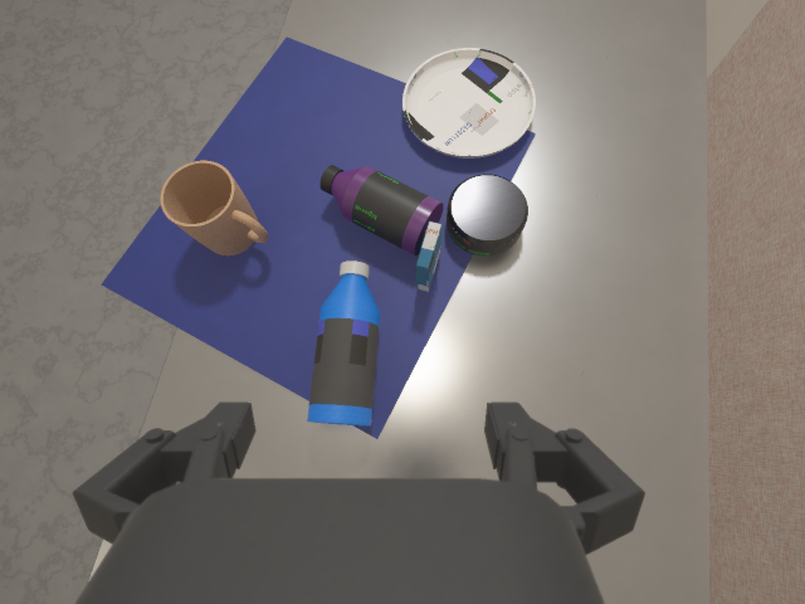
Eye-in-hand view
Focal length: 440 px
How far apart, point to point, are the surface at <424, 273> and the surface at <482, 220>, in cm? 9
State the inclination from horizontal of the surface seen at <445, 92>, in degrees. 0
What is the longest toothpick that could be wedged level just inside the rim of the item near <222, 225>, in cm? 7
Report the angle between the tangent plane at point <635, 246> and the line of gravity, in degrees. 90
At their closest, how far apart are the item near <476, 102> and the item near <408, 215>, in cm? 7
